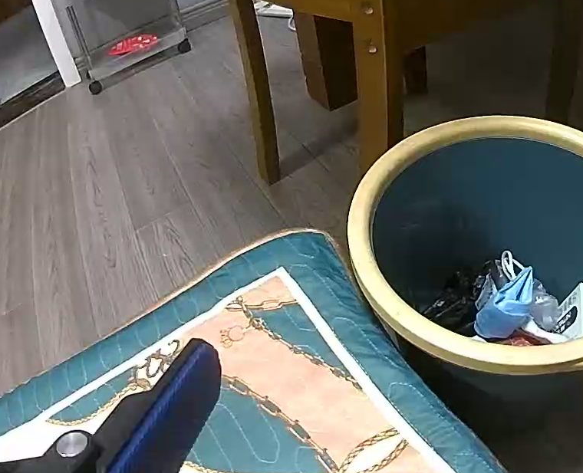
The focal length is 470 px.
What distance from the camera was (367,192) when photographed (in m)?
0.380

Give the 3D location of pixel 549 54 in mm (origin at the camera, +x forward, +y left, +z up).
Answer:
(972, -616, 454)

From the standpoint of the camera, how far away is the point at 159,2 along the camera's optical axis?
54.35 inches

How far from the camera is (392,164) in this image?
0.399m

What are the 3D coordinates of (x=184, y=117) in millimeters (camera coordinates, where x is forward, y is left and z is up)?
(1087, 264, 275)

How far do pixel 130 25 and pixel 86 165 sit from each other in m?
0.618

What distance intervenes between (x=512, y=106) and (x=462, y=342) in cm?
75.0

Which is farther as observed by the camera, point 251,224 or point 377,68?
point 251,224

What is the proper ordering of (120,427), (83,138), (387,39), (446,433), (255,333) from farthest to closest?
(83,138) > (387,39) > (255,333) > (446,433) > (120,427)

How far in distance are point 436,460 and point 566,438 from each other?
294 millimetres

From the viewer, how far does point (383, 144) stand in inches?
18.63

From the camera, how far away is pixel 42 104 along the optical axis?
55.60 inches

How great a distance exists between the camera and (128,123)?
3.729 feet

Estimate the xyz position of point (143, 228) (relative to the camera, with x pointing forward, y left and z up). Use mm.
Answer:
(845, 277, 13)

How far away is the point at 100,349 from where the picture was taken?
14.56 inches

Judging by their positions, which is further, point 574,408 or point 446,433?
point 574,408

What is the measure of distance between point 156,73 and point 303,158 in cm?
69.5

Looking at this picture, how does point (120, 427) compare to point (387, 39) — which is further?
point (387, 39)

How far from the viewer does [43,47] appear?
193.1 centimetres

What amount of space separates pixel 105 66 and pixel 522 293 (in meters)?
1.345

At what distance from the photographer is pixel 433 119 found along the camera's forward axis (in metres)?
0.872

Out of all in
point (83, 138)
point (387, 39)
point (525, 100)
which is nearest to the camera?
point (387, 39)

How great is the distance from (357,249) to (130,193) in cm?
70.4
